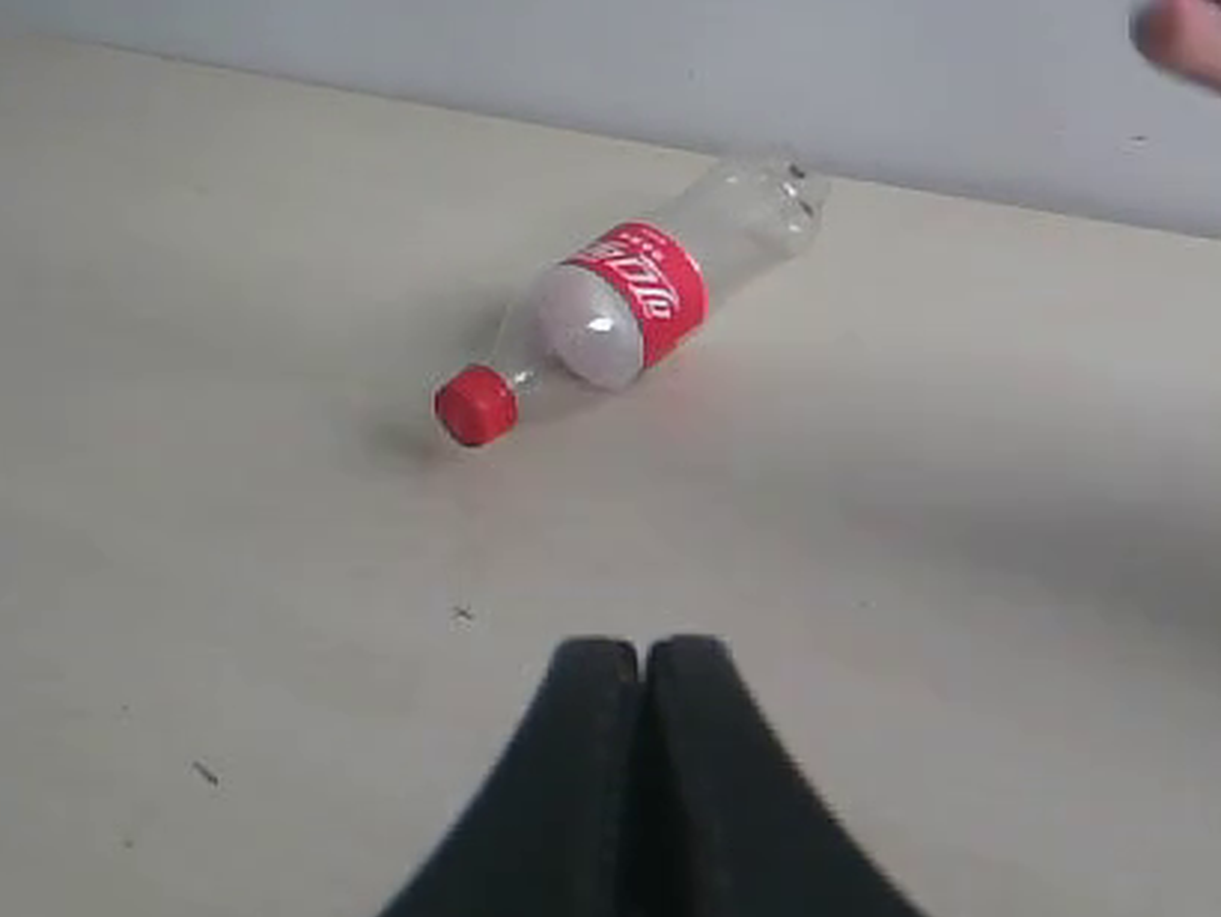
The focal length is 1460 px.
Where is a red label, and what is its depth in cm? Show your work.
Pixel: (641, 260)
Edge pixels: (611, 233), (685, 334)
Size in pixels = √((685 − 611)² + (334 − 233)²) = 125 px
Actual size ≈ 5.6 cm
Distance from the camera = focal length × actual size ÷ size in pixels = 1460 × 5.6 ÷ 125 = 65.4 cm
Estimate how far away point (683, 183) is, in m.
0.827
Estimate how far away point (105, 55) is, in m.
1.029
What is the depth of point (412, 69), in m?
0.933
